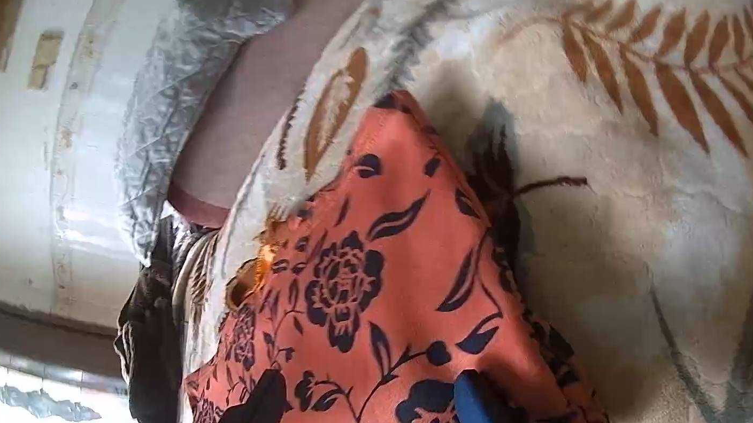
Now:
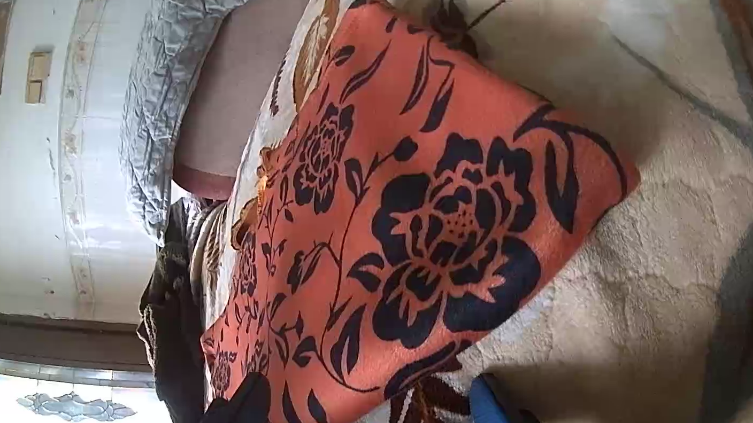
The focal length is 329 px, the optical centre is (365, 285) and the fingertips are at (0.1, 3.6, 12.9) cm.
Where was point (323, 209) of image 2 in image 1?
[339, 346]
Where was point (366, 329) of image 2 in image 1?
out of view
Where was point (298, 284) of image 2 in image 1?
[308, 406]
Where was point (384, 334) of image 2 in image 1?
out of view
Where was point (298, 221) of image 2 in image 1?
[309, 339]
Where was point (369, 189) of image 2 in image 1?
[397, 377]
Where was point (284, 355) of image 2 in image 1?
out of view
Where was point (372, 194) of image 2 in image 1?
[401, 384]
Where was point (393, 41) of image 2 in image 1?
[433, 194]
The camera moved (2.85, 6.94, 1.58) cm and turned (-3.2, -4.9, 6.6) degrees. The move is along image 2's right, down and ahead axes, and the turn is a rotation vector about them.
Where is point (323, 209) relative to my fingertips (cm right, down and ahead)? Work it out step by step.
Match in image 1: (339, 346)
Lens distortion: small
With the camera's turn undone = (339, 346) rotated by (3.2, 4.9, -6.6) degrees = (373, 328)
Shift in y = 328 − 209 = 119 px
Pixels from centre = 328 − 285 = 43 px
Depth = (focal length × move down − pixels from centre × move ahead) ÷ shift = (329 × 6.94 − 43 × 1.58) ÷ 119 = (2283.26 − 67.94) ÷ 119 = 2215.32 ÷ 119 = 18.6 cm
Right of the camera ≈ -2.5 cm
Down from the camera ≈ -4.5 cm
From the fingertips = (right, down, depth) − fingertips = (-2.5, -4.5, 18.6) − (0.1, 3.6, 12.9) = (-2.6, -8.1, 5.7) cm
Would closing now pinch that exact spot? no
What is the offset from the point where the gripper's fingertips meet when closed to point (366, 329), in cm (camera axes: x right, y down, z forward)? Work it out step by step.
Match in image 1: out of view, so can't triangulate
Estimated depth ≈ 12.1 cm
Right of the camera = (x − centre x) × depth ÷ focal length = (366 − 365) × 12.1 ÷ 329 = 0.0 cm
Down from the camera = (y − centre y) × depth ÷ focal length = (329 − 285) × 12.1 ÷ 329 = 1.6 cm
From the fingertips = (right, down, depth) − fingertips = (0.0, 1.6, 12.1) − (0.1, 3.6, 12.9) = (-0.1, -2.0, -0.8) cm
Would closing now pinch that exact spot? no
